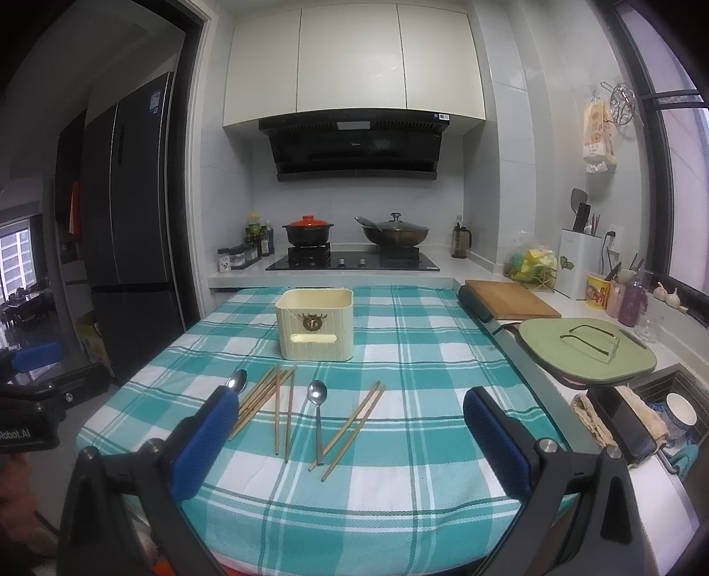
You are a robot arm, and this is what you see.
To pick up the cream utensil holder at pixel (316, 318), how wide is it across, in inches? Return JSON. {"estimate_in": 6.1}
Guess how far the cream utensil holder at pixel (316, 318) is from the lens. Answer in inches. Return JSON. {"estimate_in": 21.3}
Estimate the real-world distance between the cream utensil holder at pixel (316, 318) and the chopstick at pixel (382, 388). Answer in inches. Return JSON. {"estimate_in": 7.4}
